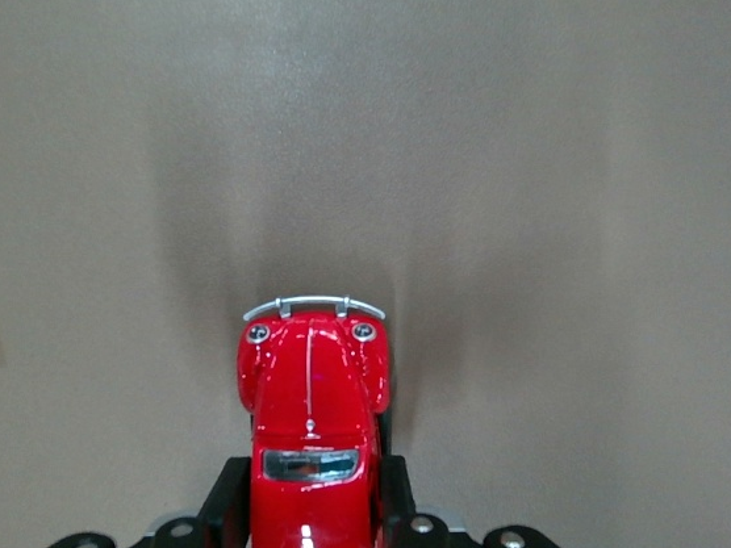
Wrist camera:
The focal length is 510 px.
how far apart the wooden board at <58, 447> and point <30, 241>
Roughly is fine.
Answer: I don't see the wooden board anywhere in the frame.
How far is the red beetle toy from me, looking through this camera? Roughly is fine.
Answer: The red beetle toy sits 14 cm from the camera.
